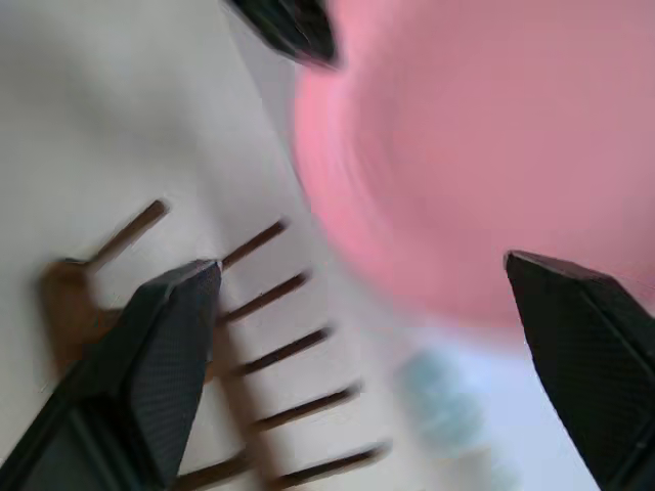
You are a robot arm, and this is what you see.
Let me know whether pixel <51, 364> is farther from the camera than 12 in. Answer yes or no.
No.
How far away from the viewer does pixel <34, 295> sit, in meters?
0.210 m.
